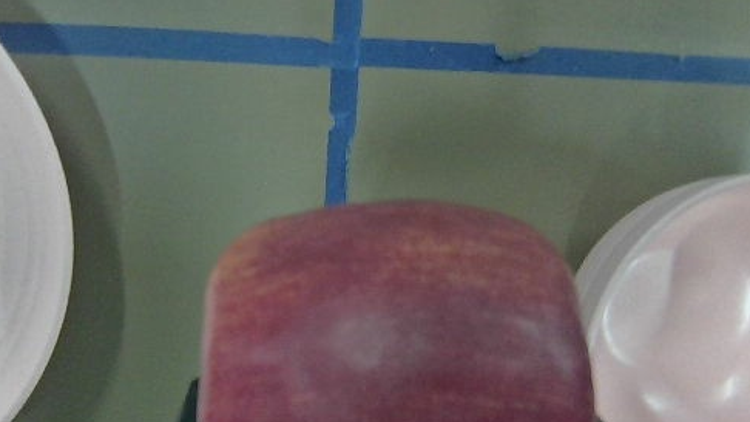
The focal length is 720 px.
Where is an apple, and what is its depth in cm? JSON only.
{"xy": [398, 408], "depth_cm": 12.0}
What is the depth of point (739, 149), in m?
0.275
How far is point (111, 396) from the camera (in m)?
0.264
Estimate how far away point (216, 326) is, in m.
0.140
